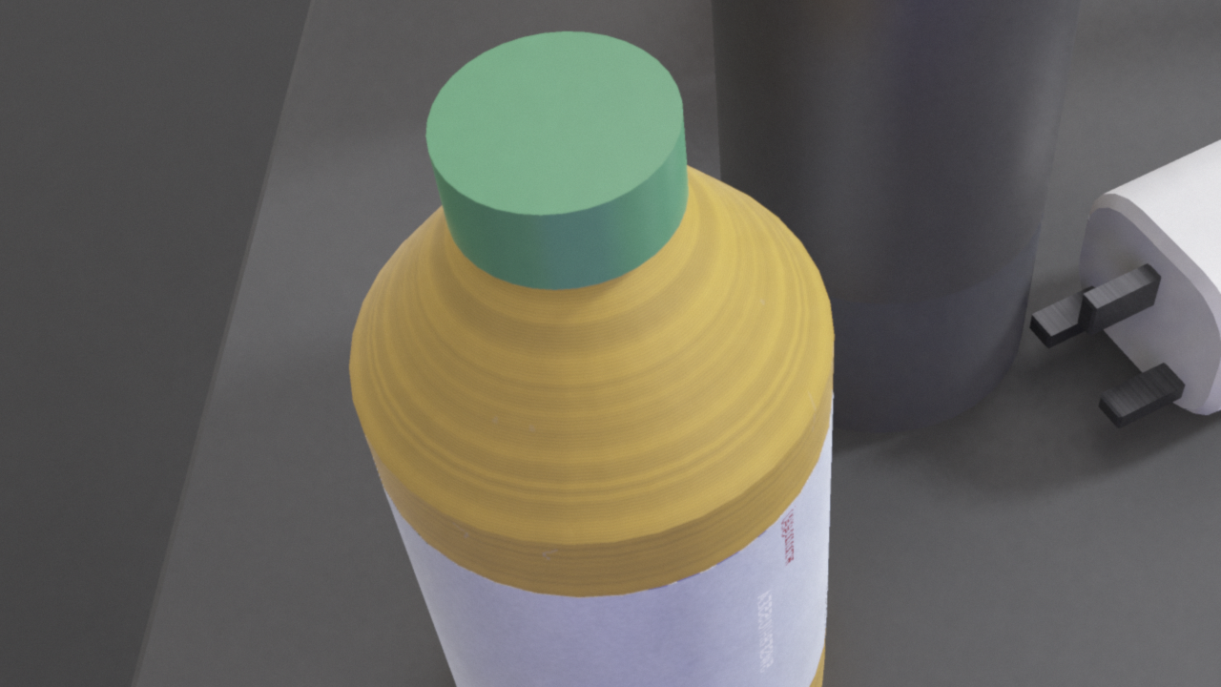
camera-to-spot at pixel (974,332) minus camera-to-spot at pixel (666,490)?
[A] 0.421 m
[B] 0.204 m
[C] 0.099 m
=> C
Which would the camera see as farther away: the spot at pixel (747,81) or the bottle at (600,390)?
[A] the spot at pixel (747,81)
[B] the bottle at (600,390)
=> A
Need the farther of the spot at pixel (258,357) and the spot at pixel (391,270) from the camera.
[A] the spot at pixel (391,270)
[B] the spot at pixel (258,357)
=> B
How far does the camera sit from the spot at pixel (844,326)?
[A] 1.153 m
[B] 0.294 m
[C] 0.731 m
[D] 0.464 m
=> B
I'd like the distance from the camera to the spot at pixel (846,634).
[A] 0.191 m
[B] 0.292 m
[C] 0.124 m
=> B
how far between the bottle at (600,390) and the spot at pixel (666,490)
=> 0.015 m.
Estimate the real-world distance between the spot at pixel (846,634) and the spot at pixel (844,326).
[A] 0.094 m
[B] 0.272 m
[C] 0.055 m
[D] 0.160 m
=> C
